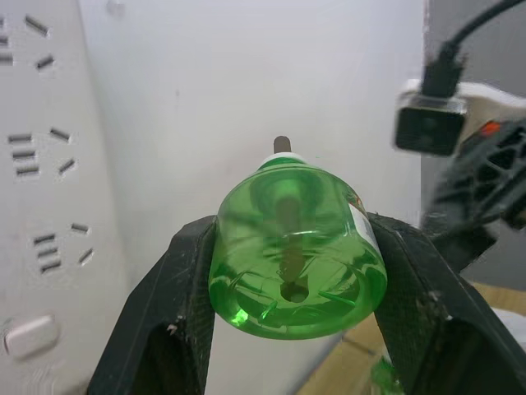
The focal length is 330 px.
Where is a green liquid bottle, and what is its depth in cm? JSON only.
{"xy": [298, 271], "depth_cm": 7.5}
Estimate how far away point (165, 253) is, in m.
0.074
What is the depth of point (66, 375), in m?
0.146
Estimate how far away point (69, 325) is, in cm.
14.4
